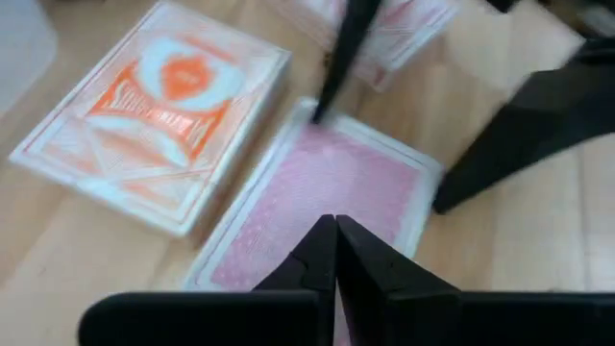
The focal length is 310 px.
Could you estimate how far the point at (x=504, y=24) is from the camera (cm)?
about 20.6 centimeters
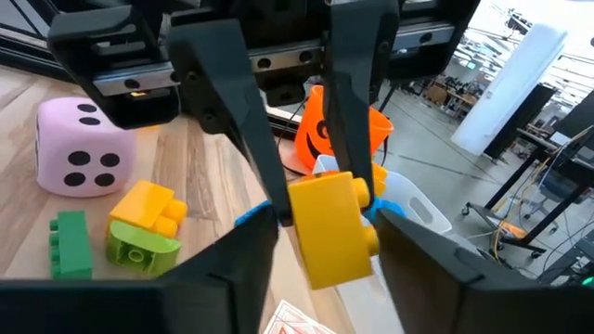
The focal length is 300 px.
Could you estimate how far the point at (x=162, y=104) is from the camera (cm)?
about 16.0 centimeters
